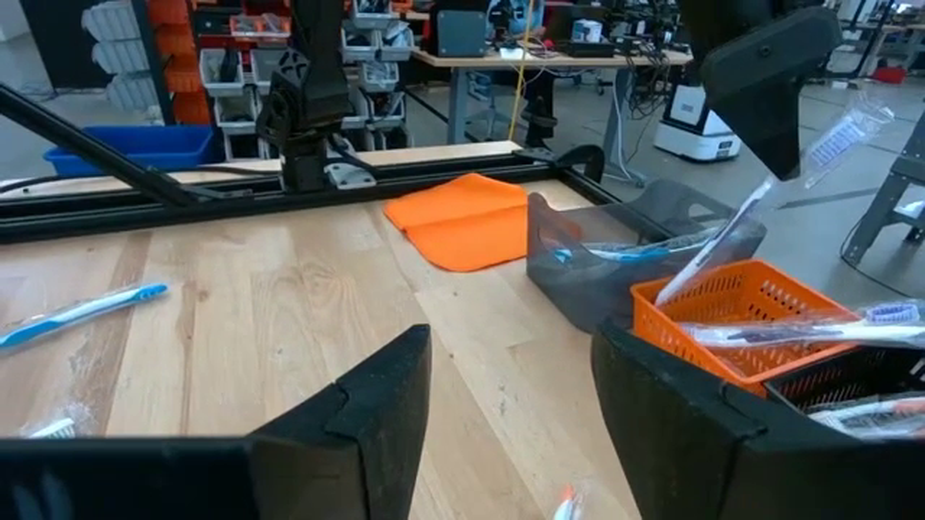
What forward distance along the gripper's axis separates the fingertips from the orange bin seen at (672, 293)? 26.1 centimeters
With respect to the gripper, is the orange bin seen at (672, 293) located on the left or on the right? Right
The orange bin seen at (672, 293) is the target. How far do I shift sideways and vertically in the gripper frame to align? 16.3 centimeters to the right, 10.6 centimeters down
